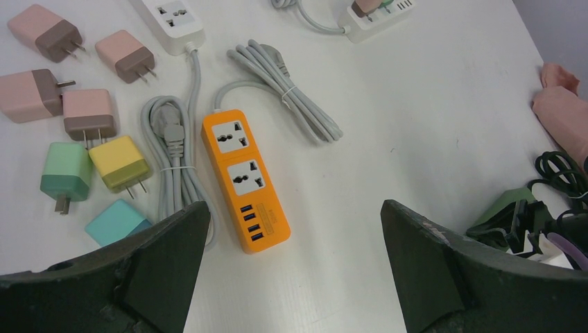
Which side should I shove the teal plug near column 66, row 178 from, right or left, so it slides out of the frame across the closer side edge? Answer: Right.
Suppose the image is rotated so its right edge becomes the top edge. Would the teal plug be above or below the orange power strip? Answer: Below.
